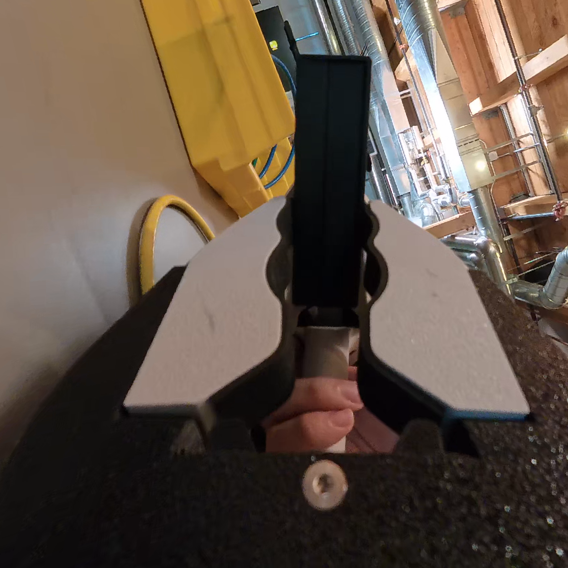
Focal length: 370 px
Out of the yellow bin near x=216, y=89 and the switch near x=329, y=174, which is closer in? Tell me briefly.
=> The closer one is the switch.
